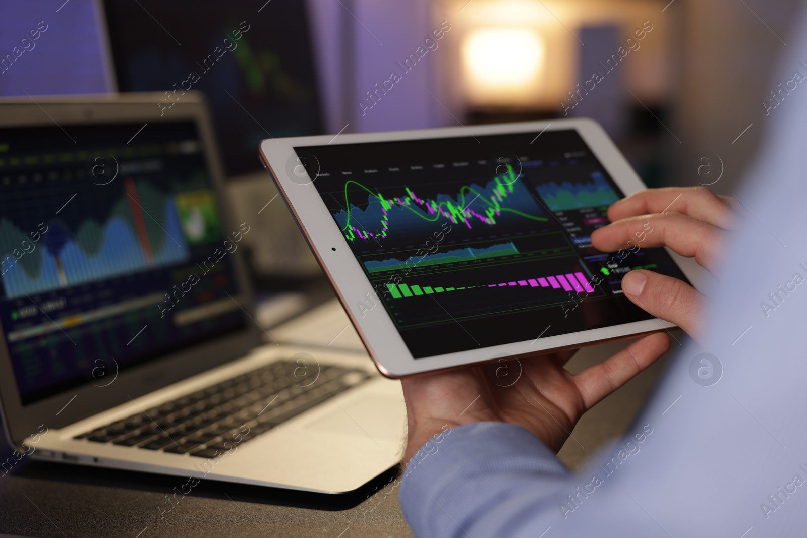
1. How far is the laptop keyboard from me, looking through this camera, in cm? Tell me briefly.
Roughly 65.9cm from the viewpoint.
2. Roughly how long would you say the tablet at (470, 239) is, in cm? Answer in a sentence.
I'd guess 26.2cm.
3. Compute the depth of the tablet at (470, 239) in camera coordinates. [cm] Answer in a sentence.
The camera is 59.8cm from the tablet at (470, 239).
